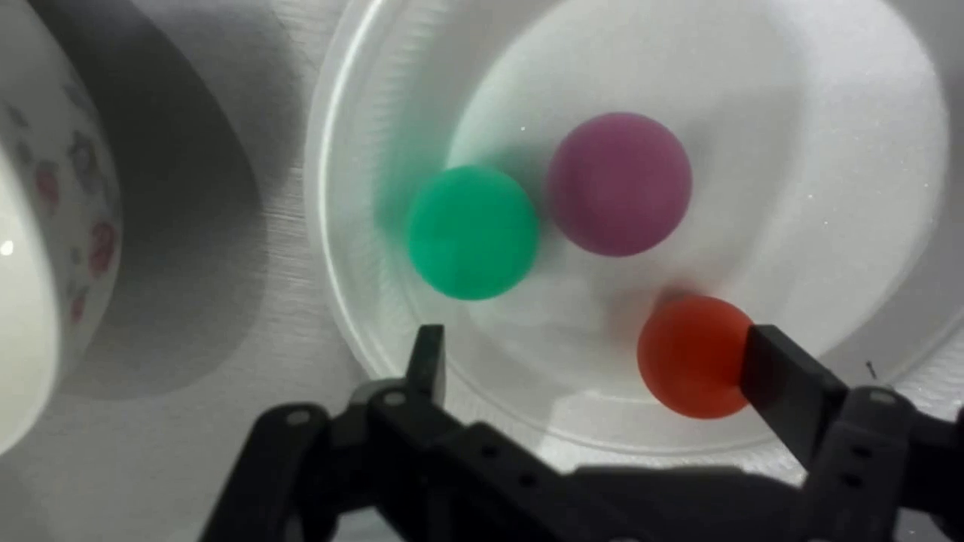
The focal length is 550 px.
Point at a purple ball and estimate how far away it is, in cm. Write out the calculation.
Pixel: (620, 184)
Edges: (547, 184), (692, 184)
Size in the image = 692 - 547 = 145 px
Actual size ≈ 3.9 cm
Distance = focal length × actual size / size in the image = 550 × 3.9 / 145 = 14.8 cm
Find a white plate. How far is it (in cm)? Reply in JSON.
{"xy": [836, 144], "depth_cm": 17.3}
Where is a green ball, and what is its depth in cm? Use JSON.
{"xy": [474, 232], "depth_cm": 16.0}
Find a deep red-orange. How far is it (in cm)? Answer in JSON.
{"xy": [694, 357], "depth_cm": 16.8}
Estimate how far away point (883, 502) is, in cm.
8.0
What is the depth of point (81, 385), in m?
0.24
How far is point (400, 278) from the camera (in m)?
0.19
